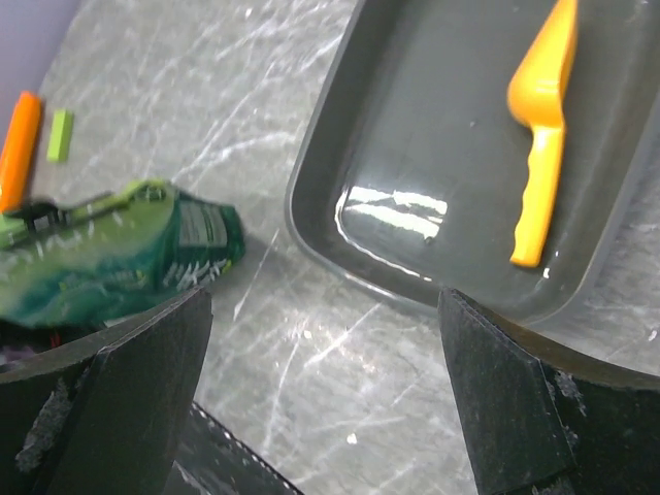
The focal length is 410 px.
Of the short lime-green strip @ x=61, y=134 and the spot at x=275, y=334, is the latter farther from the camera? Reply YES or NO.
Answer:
NO
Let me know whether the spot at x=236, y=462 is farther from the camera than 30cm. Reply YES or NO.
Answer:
YES
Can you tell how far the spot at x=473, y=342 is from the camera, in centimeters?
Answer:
10.9cm, roughly.
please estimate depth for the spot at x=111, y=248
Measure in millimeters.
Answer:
I'd estimate 325mm.
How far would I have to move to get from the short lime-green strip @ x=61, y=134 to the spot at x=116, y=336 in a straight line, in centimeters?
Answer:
Best guess: 62.3cm.
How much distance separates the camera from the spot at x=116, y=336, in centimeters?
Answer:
It's 9.5cm away.
